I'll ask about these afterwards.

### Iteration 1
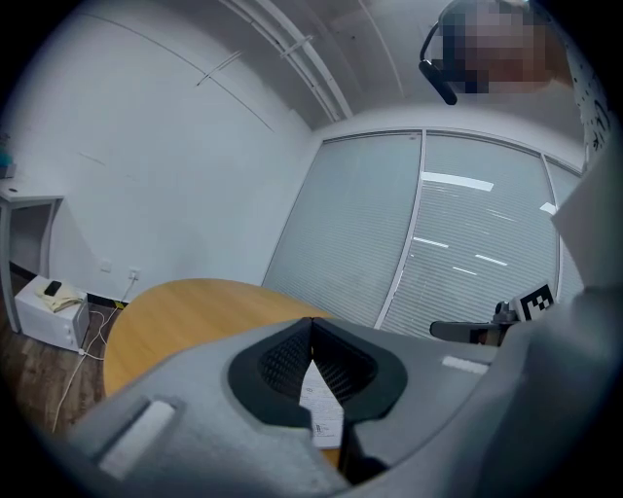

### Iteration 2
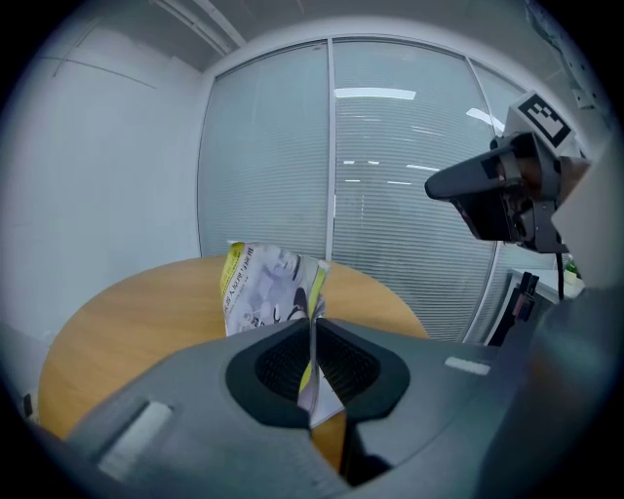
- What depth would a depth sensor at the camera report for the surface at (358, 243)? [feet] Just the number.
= 2.6
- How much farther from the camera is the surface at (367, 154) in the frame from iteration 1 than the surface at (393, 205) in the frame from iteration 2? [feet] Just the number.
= 1.5
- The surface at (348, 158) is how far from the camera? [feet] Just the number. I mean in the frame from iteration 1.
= 4.3
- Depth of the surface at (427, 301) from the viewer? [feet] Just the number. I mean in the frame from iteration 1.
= 2.2
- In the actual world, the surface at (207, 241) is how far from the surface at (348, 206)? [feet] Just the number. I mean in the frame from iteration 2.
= 3.7
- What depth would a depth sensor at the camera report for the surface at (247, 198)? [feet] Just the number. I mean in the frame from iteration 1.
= 4.5
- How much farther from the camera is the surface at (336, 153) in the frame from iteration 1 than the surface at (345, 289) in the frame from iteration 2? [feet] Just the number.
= 3.2
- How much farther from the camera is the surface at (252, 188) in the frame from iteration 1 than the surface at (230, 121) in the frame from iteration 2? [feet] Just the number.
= 1.8
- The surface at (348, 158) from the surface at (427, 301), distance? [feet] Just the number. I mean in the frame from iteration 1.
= 4.5
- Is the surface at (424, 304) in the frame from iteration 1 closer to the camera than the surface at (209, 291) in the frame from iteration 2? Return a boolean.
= false
